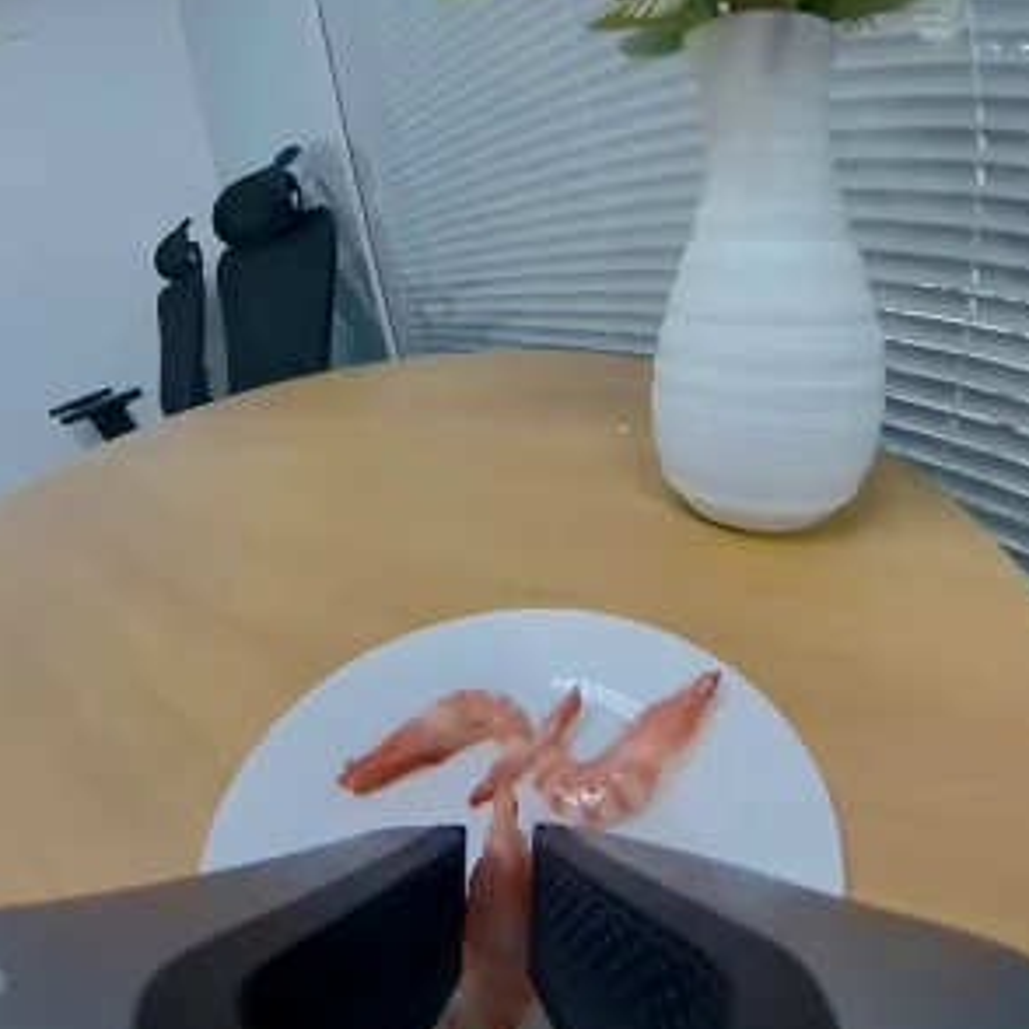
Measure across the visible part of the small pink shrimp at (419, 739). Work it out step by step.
True size ≈ 5.1 cm
Edge pixels: (347, 765), (515, 705)
Size in the image = √((515 - 347)² + (765 - 705)²) = 178 px
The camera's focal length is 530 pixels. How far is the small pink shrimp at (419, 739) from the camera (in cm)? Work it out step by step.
Depth = focal length · true size / size in the image = 530 · 5.1 / 178 = 15.2 cm
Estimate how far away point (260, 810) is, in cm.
12.8
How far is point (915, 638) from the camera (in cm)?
15.3
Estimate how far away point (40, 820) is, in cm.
13.9
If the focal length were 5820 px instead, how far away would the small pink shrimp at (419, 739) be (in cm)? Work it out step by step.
Depth = focal length · true size / size in the image = 5820 · 5.1 / 178 = 166.8 cm
